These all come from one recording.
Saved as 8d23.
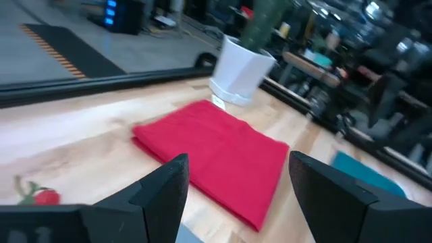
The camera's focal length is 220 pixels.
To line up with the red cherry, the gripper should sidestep left.
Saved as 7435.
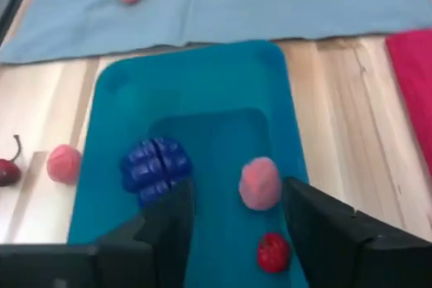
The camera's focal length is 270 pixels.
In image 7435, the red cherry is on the left.
